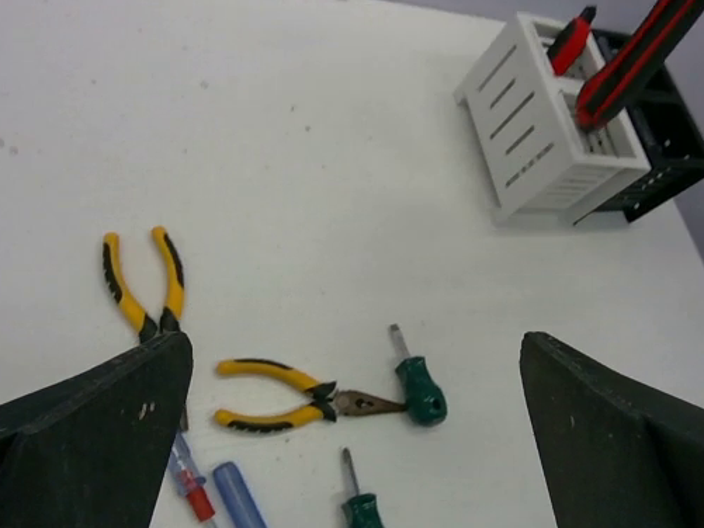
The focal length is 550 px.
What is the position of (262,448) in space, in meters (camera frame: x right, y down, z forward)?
(-0.068, 0.141, 0.415)

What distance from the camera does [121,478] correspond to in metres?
0.110

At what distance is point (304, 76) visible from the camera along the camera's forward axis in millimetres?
595

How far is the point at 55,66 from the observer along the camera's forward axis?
0.493 m

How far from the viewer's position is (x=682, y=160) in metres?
0.568

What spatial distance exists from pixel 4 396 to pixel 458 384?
0.357 m

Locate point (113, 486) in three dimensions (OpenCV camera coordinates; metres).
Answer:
(-0.046, 0.043, 0.106)

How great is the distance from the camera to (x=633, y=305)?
0.632 metres

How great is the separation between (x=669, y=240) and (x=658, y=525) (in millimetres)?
743

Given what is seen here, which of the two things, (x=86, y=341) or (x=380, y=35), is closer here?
(x=86, y=341)

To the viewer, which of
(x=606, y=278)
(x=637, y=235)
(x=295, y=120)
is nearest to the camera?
(x=295, y=120)

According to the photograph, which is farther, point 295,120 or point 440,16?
point 440,16

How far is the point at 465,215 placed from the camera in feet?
1.952

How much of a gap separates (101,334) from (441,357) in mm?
288

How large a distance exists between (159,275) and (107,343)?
66mm

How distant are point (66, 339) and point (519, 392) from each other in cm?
39.3

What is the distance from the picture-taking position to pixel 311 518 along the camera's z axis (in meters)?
0.406

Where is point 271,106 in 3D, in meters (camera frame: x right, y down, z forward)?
(-0.080, -0.159, 0.563)

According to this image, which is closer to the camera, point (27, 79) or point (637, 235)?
point (27, 79)

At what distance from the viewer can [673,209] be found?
746 mm

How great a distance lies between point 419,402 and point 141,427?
357 mm

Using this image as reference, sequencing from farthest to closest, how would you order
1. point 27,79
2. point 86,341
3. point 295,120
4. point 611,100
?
point 295,120 → point 27,79 → point 611,100 → point 86,341

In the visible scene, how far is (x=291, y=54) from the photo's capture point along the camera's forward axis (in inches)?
23.75
